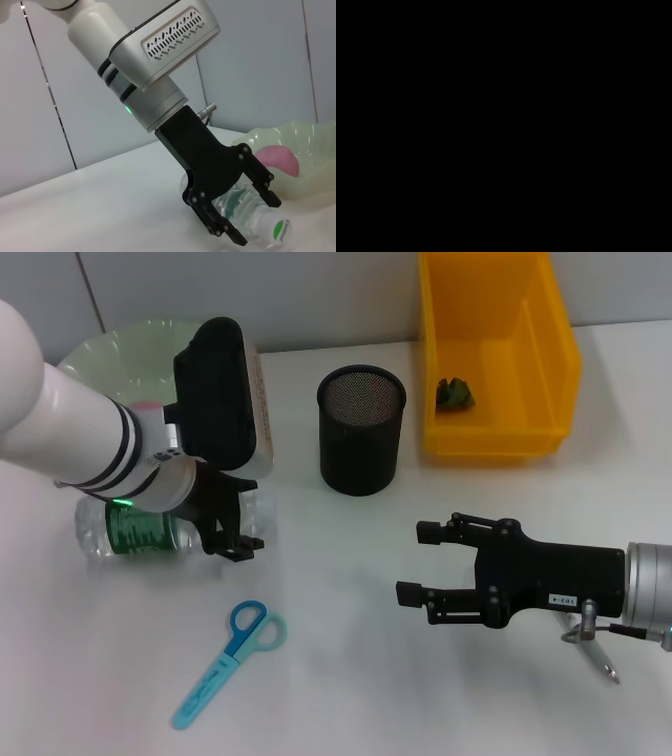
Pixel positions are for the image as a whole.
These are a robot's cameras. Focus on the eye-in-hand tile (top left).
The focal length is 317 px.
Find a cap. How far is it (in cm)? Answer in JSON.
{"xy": [278, 231], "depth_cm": 32.8}
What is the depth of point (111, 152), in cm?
86.0
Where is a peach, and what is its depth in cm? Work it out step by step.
Pixel: (278, 159)
Endpoints: (258, 151), (298, 164)
Size in the image = sqrt((298 - 258)^2 + (164 - 151)^2) = 42 px
Actual size: about 6.1 cm
Distance from the camera = focal length * actual size / size in the image = 317 * 6.1 / 42 = 46.0 cm
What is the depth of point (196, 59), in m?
0.937
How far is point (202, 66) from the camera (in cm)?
92.4
